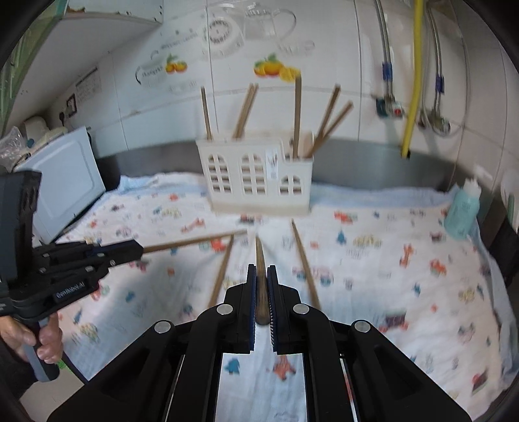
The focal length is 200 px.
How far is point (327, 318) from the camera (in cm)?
7.2
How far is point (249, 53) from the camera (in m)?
0.316
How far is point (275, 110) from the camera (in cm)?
39.0
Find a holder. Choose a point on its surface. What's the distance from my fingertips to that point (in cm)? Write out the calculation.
Where the fingertips would meet: pixel (260, 275), depth ≈ 12.9 cm
Holder: pixel (256, 182), depth ≈ 32.8 cm
Ahead = object depth - fingertip depth = 32.8 - 12.9 = 19.9 cm
Right of the fingertips ≈ -0.5 cm
Down from the fingertips ≈ -10.1 cm
Distance = sqrt(ahead^2 + right^2 + down^2) = sqrt(19.9^2 + (-0.5)^2 + (-10.1)^2) = 22.3 cm
